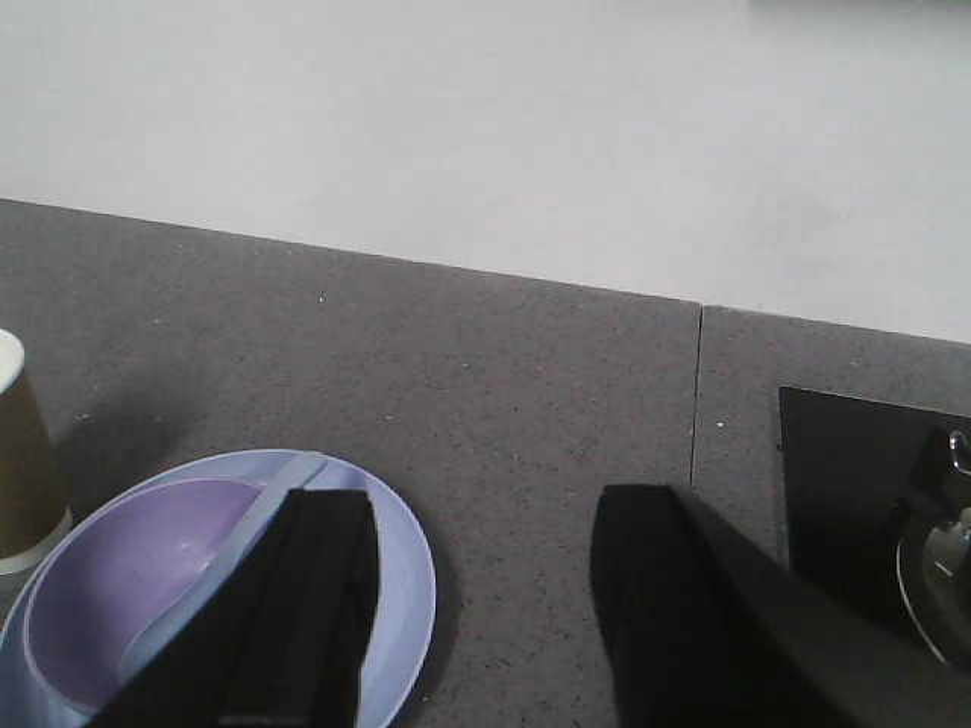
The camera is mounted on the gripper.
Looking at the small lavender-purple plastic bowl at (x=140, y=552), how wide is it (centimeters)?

6.9 cm

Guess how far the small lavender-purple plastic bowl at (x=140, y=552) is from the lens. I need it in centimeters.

44.2 cm

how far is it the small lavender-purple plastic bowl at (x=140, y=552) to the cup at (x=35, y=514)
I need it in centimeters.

7.2 cm

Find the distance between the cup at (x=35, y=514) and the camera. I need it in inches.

18.0 in

